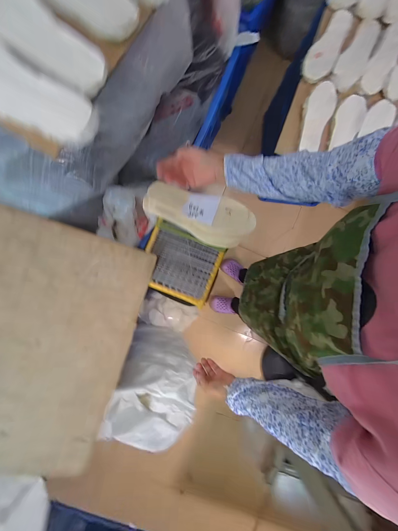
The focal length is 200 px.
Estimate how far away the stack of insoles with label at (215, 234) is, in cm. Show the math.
Edges: (143, 197), (253, 230)
Real size ≈ 33.3 cm
Apparent size = √((253 − 143)² + (230 − 197)²) = 115 px
Depth = focal length × real size / apparent size = 200 × 33.3 / 115 = 57.9 cm
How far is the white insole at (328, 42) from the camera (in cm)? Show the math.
Edges: (347, 10), (308, 81)
Real size ≈ 27.8 cm
Apparent size = √((347 − 308)² + (81 − 10)²) = 81 px
Depth = focal length × real size / apparent size = 200 × 27.8 / 81 = 68.6 cm
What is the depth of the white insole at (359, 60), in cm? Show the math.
Edges: (373, 20), (338, 90)
Real size ≈ 27.4 cm
Apparent size = √((373 − 338)² + (90 − 20)²) = 78 px
Depth = focal length × real size / apparent size = 200 × 27.4 / 78 = 70.3 cm
